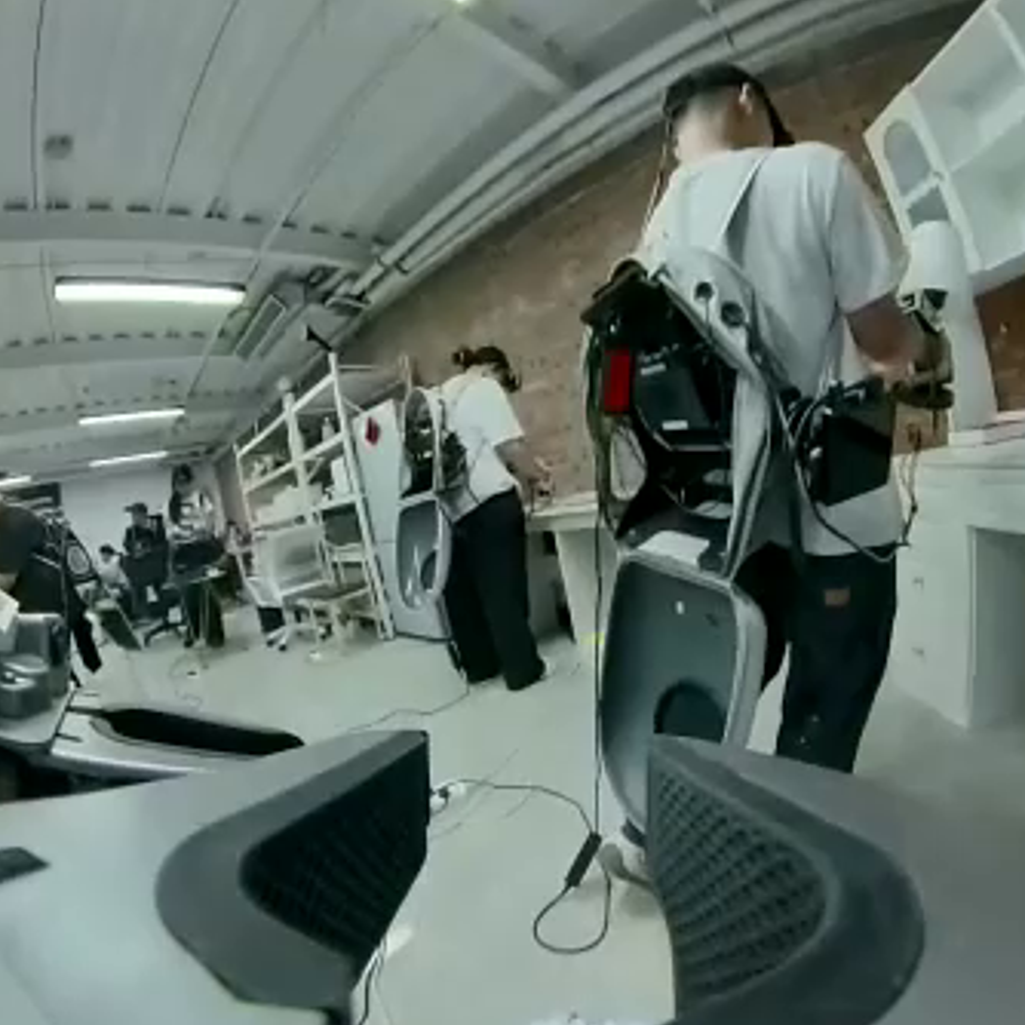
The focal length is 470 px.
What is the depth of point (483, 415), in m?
1.842
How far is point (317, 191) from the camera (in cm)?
244.1
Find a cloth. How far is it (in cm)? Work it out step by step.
Location: (480, 415)
Endpoints: (480, 372), (484, 501)
Size in the image = √((484 − 480)² + (501 − 372)²) = 129 px
Real size ≈ 52.5 cm
Depth = focal length × real size ÷ size in the image = 470 × 52.5 ÷ 129 = 191.3 cm
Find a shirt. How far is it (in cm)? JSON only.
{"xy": [808, 234], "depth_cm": 51.4}
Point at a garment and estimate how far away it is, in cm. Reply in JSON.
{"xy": [486, 603], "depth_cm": 195.7}
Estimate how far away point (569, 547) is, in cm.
210.8
